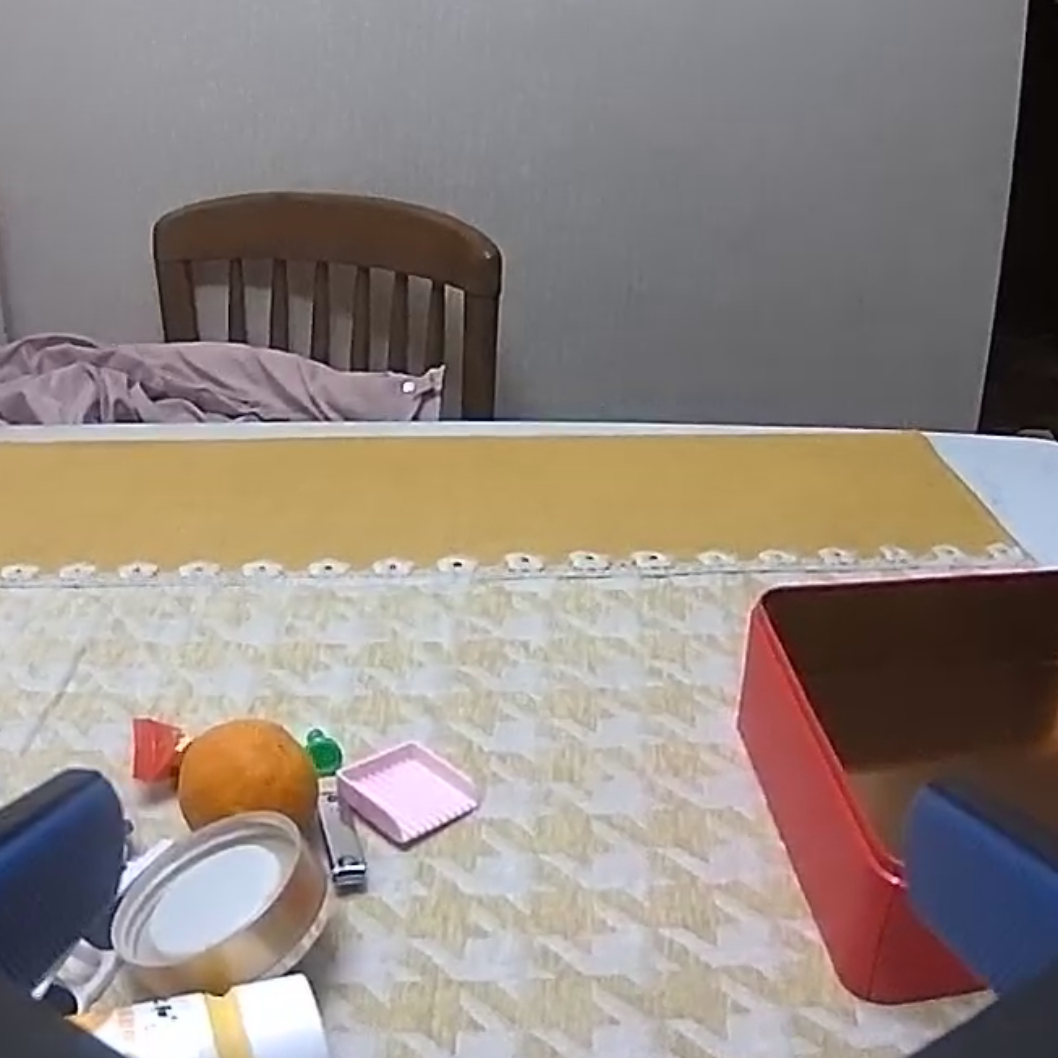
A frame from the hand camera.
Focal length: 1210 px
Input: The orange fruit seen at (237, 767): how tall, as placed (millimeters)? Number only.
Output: 51
